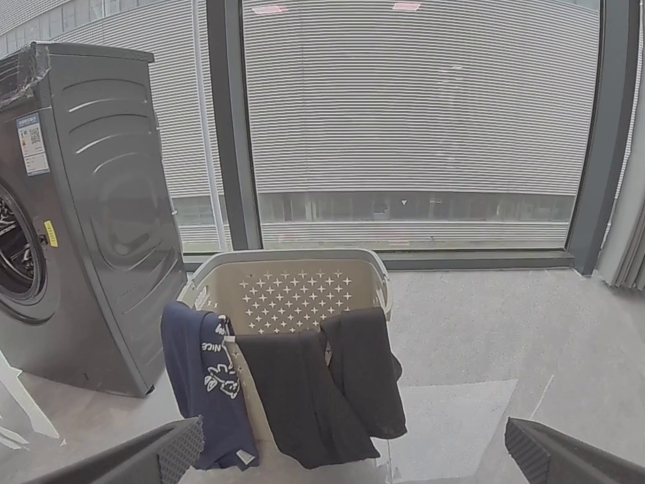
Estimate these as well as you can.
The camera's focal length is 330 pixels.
With respect to the navy garment at 200,370, the washing machine at 49,224 is positioned to the left in the frame.
toward the laundry basket at 288,290, the camera-relative depth direction for the black garment at 363,367: farther
The side of the image the navy garment at 200,370 must move toward to reach the black garment at 363,367 is the right.
